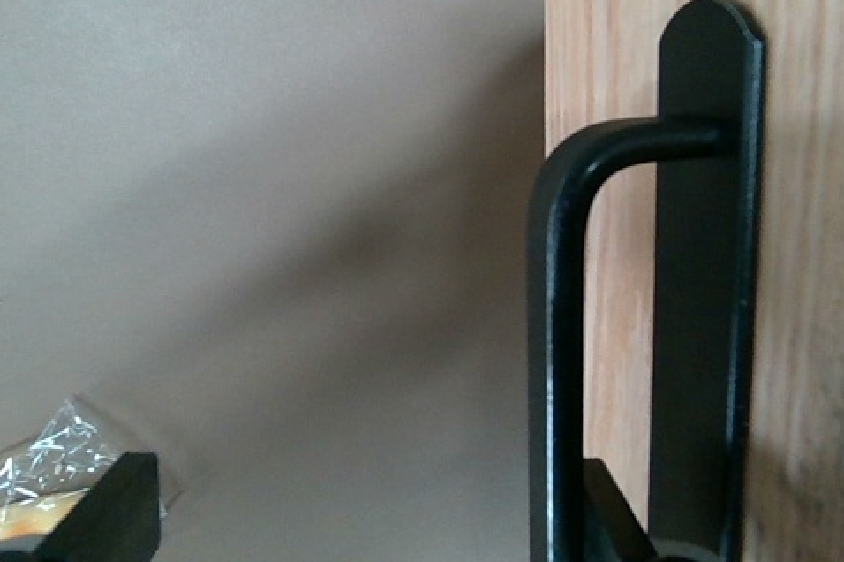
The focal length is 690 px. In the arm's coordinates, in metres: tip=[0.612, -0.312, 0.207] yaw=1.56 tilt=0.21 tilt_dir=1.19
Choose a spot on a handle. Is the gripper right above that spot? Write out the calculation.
Handle: at (553, 363)
Where the gripper would land: (304, 223)
Gap right in the image ≈ 0.030 m
Gap up in the image ≈ 0.035 m (as if seen from straight overhead; perspective puts the point's pixel below the landing spot)
Image right, in the arm's axes = (cos(yaw), sin(yaw)) = (cos(1.56), sin(1.56)) = (0.011, 1.000)
Image up, in the arm's axes = (-sin(yaw), cos(yaw)) = (-1.000, 0.011)
Move = gap right · image right + gap up · image up = 0.030 · (0.011, 1.000) + 0.035 · (-1.000, 0.011) = (-0.035, 0.030) m
New position = tip + move = (0.612, -0.312) + (-0.035, 0.030) = (0.577, -0.282) m
Distance to move = √((-0.035)² + 0.030²) = 0.046 m
Lined up (within 0.02 m)? 0.046 ≥ 0.02, so no
